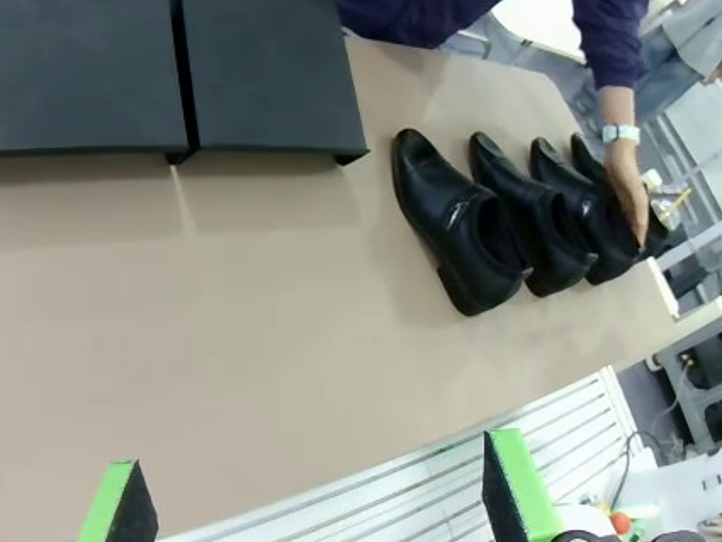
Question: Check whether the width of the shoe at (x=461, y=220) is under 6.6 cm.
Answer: Nope.

